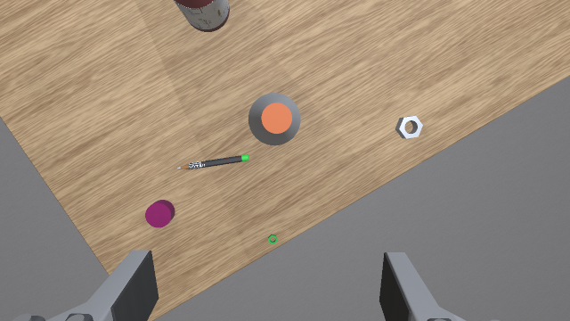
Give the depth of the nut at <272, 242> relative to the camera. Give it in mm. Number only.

538

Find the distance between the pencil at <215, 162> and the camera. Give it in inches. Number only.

20.3

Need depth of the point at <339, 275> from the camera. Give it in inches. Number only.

49.7

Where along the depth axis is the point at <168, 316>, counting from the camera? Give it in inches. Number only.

48.6

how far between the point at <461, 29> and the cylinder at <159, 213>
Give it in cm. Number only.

52.9

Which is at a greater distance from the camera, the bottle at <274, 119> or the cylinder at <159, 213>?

cylinder

